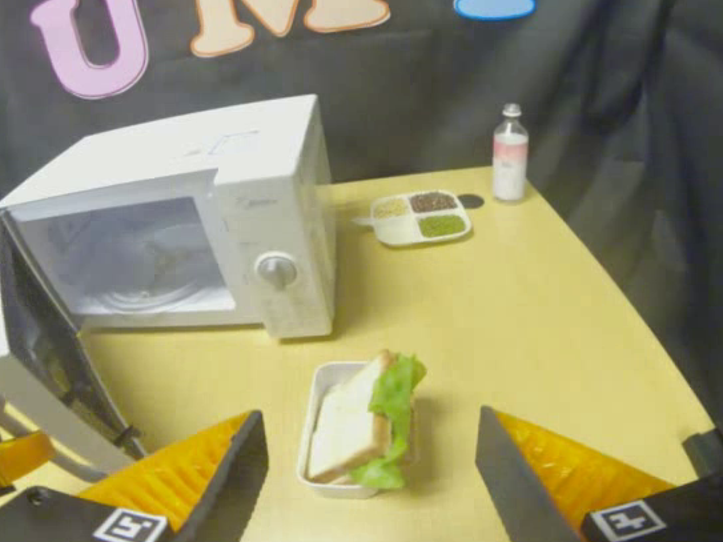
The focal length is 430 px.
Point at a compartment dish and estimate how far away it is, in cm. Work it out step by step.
Location: (421, 219)
Endpoints: (368, 225), (467, 212)
Size in pixels = √((467 - 368)² + (225 - 212)²) = 100 px
Physical size ≈ 17.0 cm
Depth = focal length × physical size / size in pixels = 430 × 17.0 / 100 = 73.1 cm
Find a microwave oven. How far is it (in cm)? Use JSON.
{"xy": [208, 205], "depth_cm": 42.8}
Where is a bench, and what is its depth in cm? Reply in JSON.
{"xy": [526, 310], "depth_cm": 51.4}
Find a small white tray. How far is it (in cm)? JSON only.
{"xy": [314, 418], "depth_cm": 39.2}
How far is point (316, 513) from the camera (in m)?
0.317
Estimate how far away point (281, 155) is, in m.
0.412
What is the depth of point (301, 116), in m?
0.527
